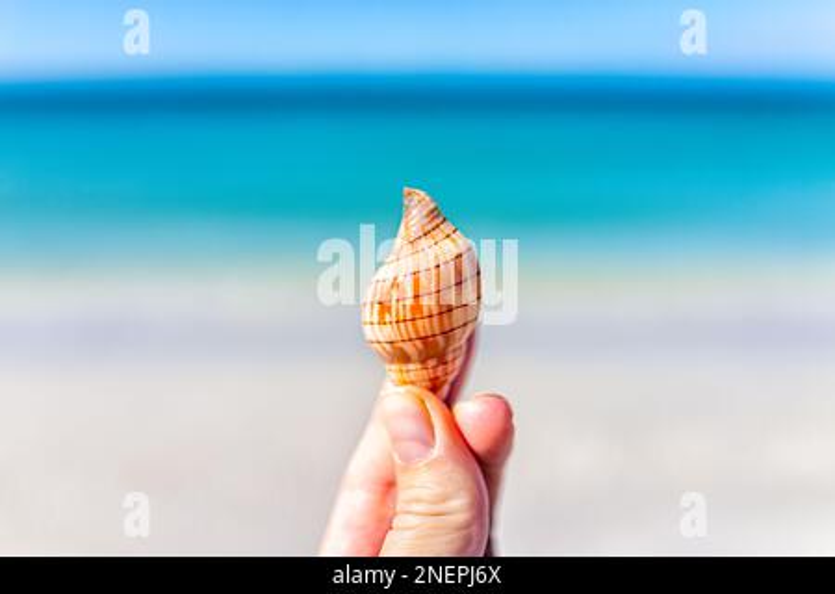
Query: For a two-finger grasp, how wide is the seashell at [423, 299], in cm?
Result: 2.9
Query: From the camera, how far is the seashell at [423, 299], in cm?
Result: 38.2
